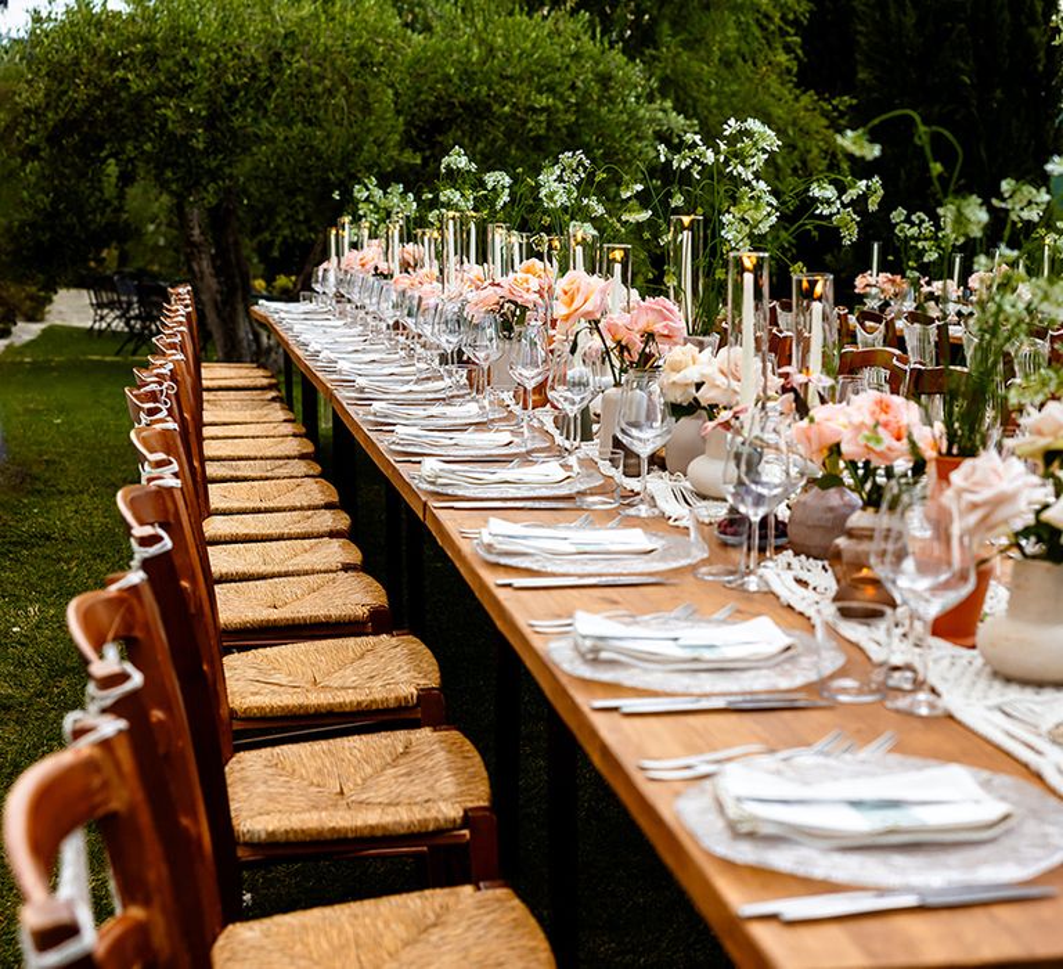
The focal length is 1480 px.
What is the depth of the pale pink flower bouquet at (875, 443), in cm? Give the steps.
Endpoints: (816, 486), (912, 401)
Physical span: about 18.5 cm
Span in pixels = sqrt((912 - 816)^2 + (486 - 401)^2) = 128 px
Distance = focal length * physical span / span in pixels = 1480 * 18.5 / 128 = 213.9 cm
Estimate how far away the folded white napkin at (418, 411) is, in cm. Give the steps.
Endpoints: (365, 413), (484, 412)
Physical span: about 31.3 cm
Span in pixels = sqrt((484 - 365)^2 + (413 - 412)^2) = 119 px
Distance = focal length * physical span / span in pixels = 1480 * 31.3 / 119 = 389.3 cm
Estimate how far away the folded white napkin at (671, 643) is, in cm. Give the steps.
Endpoints: (574, 639), (795, 643)
Physical span: about 27.7 cm
Span in pixels = sqrt((795 - 574)^2 + (643 - 639)^2) = 221 px
Distance = focal length * physical span / span in pixels = 1480 * 27.7 / 221 = 185.5 cm
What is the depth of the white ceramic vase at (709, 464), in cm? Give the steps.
Endpoints: (715, 428), (712, 499)
Physical span: about 14.0 cm
Span in pixels = sqrt((715 - 712)^2 + (499 - 428)^2) = 71 px
Distance = focal length * physical span / span in pixels = 1480 * 14.0 / 71 = 291.8 cm
